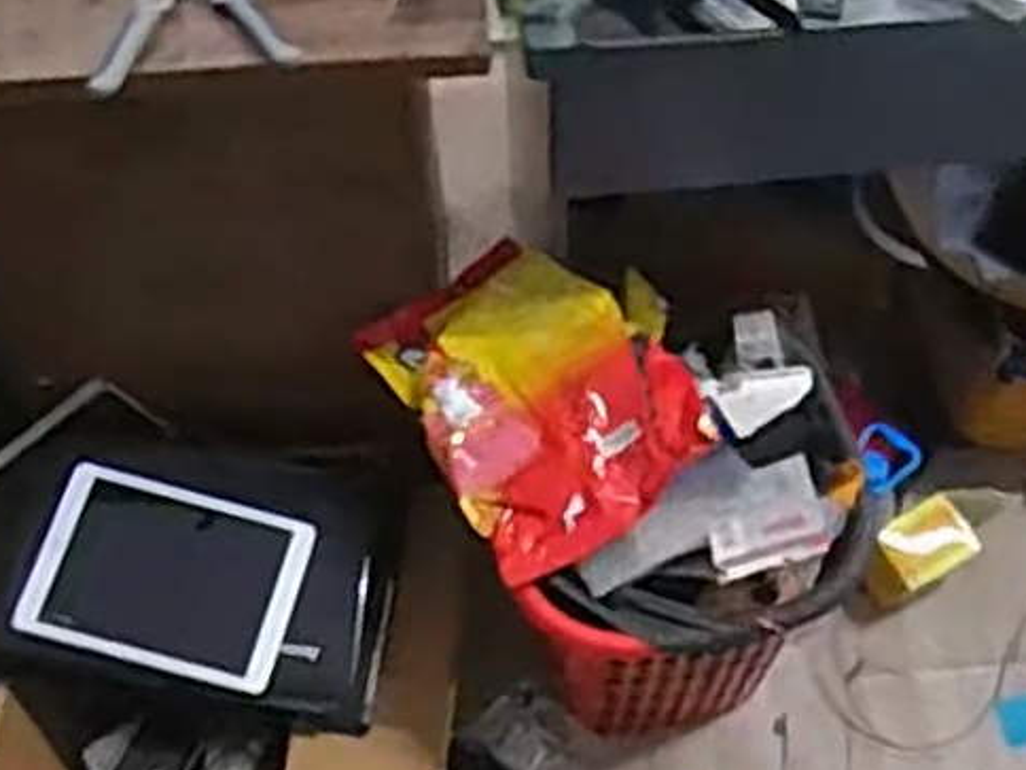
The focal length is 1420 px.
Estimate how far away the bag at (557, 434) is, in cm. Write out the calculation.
Endpoints: (471, 264), (634, 523)
True size ≈ 26.9 cm
Apparent size = sqrt((634 - 471)^2 + (523 - 264)^2) = 306 px
Depth = focal length * true size / apparent size = 1420 * 26.9 / 306 = 124.8 cm
